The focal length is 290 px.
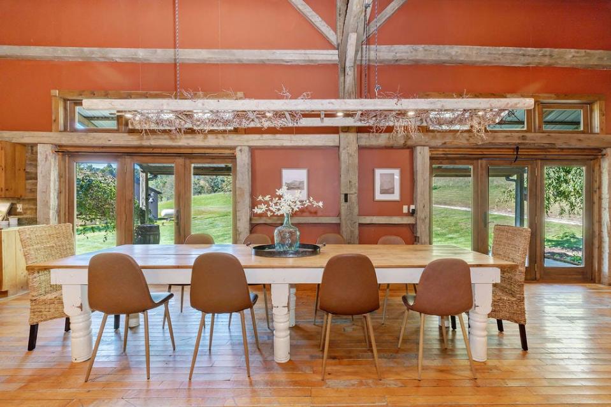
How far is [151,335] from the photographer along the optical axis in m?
2.95

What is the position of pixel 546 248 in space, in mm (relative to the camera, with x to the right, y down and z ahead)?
(4220, 790, 5074)

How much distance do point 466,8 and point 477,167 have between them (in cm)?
260

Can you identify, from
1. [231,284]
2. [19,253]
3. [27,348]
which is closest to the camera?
[231,284]

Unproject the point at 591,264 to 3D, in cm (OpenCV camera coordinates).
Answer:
(491, 104, 499)

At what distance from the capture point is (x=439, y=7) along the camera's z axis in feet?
15.6

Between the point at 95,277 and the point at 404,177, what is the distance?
434 centimetres

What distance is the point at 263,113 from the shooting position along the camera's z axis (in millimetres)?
3121

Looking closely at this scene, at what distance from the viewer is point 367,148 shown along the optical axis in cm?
485

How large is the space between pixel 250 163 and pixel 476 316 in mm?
3676

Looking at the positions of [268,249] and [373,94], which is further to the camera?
[373,94]

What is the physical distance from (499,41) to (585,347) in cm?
457

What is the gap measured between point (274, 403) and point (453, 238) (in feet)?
14.2

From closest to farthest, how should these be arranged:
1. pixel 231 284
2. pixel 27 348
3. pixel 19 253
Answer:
pixel 231 284
pixel 27 348
pixel 19 253

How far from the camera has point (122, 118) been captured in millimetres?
4762

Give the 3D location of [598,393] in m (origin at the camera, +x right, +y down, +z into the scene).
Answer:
(2.09, 1.36, 2.07)

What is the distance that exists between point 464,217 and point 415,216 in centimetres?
105

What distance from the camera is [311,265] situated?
2.38m

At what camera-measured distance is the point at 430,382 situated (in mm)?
2180

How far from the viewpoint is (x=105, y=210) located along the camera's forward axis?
496 cm

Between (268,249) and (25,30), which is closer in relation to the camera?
(268,249)

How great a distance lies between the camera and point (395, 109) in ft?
9.32
